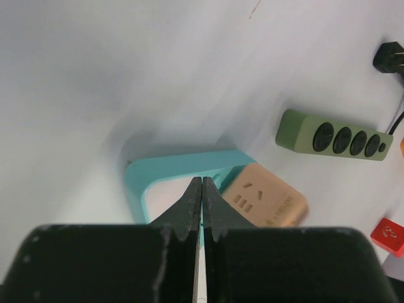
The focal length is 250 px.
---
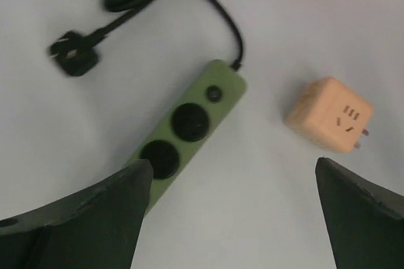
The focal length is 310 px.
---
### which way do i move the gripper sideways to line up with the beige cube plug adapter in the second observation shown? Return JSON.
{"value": "right"}

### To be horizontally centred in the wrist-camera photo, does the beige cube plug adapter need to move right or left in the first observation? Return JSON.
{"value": "left"}

